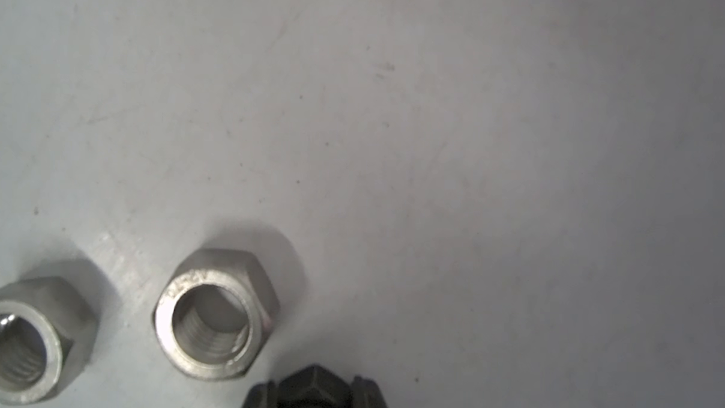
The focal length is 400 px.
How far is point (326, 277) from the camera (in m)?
0.093
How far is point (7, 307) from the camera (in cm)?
8.8
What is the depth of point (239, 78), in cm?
8.9
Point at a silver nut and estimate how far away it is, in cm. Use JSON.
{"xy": [218, 306], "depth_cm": 9.4}
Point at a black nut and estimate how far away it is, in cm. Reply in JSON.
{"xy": [314, 396], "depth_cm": 8.8}
